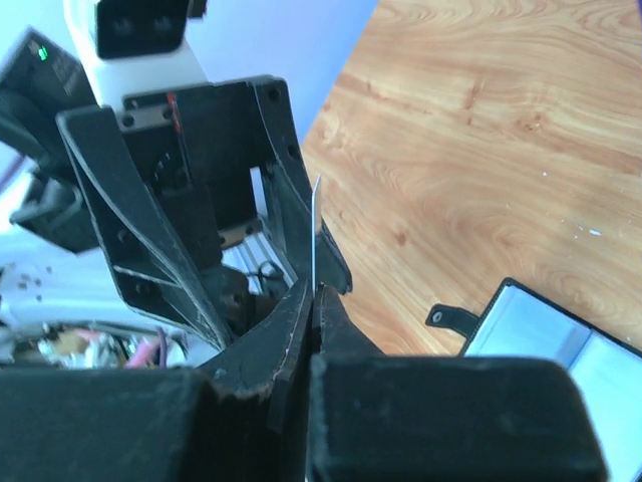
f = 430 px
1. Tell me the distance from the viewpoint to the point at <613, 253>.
about 29.2 centimeters
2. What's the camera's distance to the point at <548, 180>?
about 35.0 centimeters
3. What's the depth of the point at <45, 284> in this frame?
about 45.9 centimeters
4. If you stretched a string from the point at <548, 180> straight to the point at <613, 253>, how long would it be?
about 8.4 centimeters
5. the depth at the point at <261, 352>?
about 8.6 centimeters
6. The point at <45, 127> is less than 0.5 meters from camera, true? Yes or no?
yes
